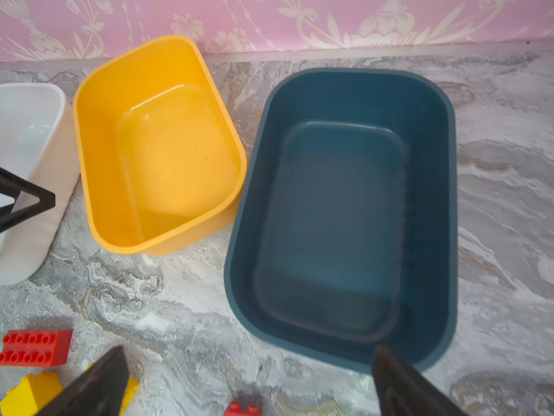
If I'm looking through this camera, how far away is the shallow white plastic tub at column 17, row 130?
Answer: 0.385 meters
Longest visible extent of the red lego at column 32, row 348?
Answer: 0.069 meters
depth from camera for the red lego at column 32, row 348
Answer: 0.258 meters
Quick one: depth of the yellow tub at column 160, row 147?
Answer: 0.332 meters
